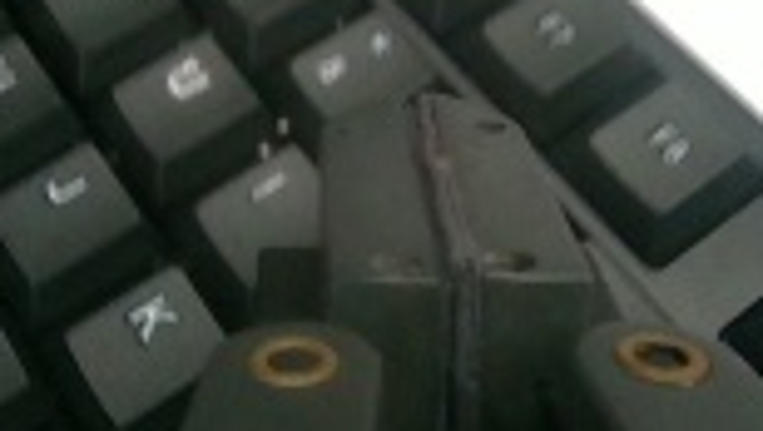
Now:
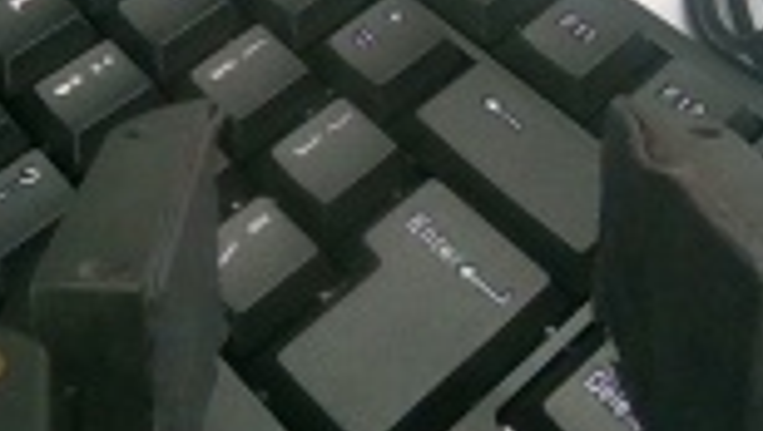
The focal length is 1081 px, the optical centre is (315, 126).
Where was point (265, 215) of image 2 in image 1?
out of view
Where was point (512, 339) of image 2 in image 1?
out of view
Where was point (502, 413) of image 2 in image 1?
out of view
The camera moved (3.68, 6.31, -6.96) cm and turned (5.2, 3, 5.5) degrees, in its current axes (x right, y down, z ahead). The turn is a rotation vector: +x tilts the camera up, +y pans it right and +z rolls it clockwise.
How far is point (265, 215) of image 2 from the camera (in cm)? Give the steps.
Match in image 1: out of view, so can't triangulate
Estimated depth ≈ 14.6 cm
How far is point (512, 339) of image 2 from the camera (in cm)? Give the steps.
Match in image 1: out of view, so can't triangulate
Estimated depth ≈ 13.5 cm
